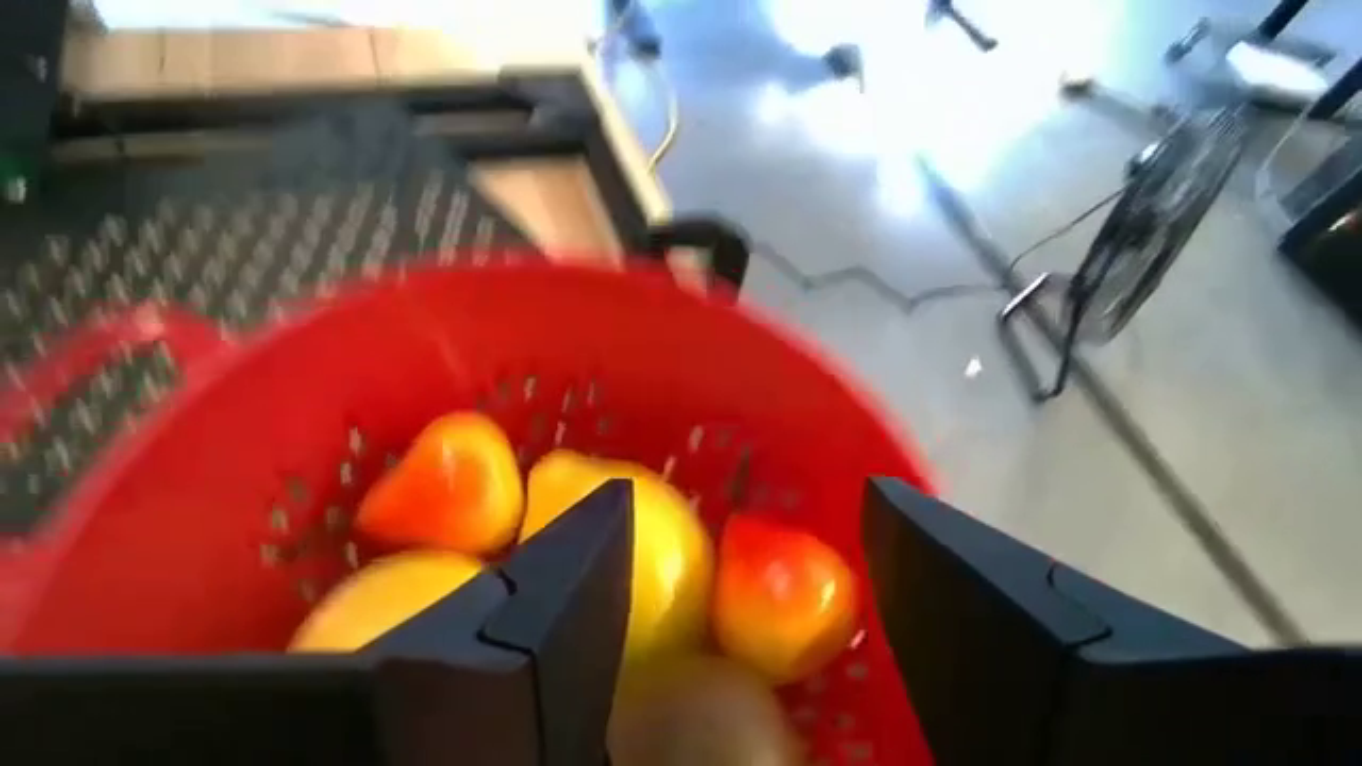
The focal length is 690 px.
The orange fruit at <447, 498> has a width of 2.9 cm.
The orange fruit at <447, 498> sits 14.3 cm from the camera.
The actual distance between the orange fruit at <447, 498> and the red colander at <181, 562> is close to 4.6 cm.
